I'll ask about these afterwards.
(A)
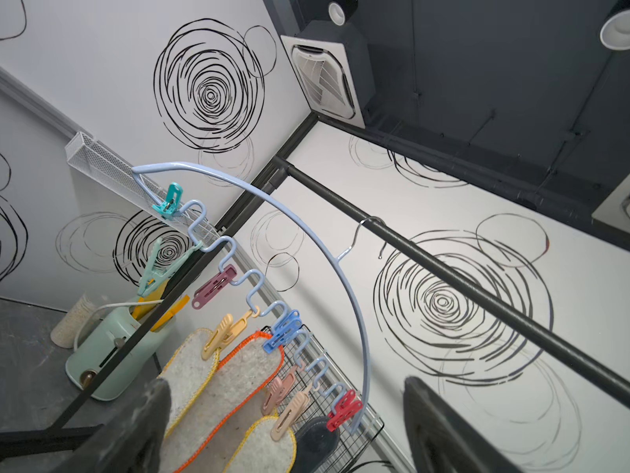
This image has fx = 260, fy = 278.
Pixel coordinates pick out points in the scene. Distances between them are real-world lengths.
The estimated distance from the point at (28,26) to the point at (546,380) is 1108mm.
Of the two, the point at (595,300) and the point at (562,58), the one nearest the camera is the point at (595,300).
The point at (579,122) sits 2357mm from the camera.
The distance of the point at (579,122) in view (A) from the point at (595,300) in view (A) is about 2609mm.
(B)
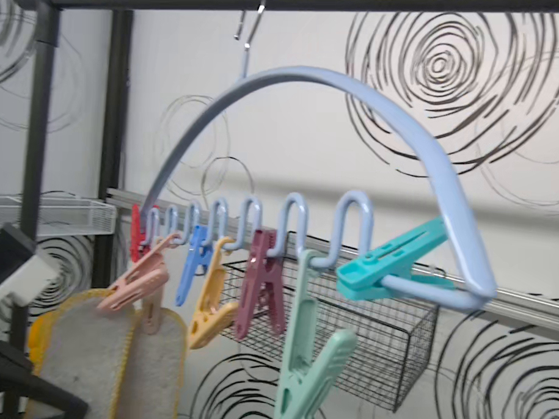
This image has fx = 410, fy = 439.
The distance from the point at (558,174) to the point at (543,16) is 186mm.
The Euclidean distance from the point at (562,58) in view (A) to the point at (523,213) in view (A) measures 2290mm.
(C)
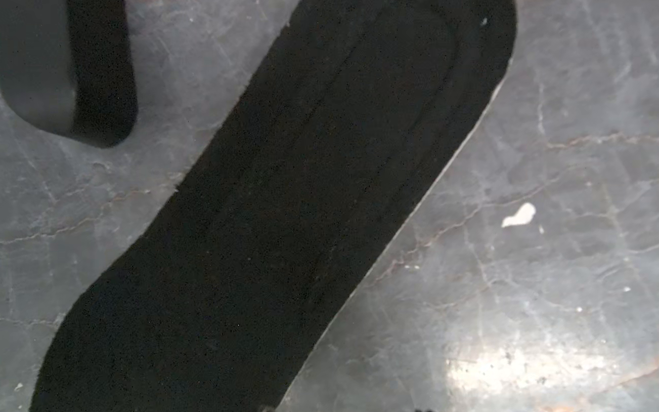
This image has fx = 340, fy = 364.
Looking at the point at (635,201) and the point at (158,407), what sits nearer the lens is the point at (635,201).
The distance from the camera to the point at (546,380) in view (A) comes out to 515mm.
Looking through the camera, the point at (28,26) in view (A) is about 428mm away.
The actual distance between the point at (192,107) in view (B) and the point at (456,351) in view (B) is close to 628mm.
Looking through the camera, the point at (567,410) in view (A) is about 492mm away.
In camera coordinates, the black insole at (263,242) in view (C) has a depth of 123mm.
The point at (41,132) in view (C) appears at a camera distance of 139mm.
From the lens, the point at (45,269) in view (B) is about 311mm away.
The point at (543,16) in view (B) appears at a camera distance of 472mm.
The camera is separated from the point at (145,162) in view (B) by 920mm.
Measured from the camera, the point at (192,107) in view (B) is 837mm away.
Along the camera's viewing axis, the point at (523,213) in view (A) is 627mm out.
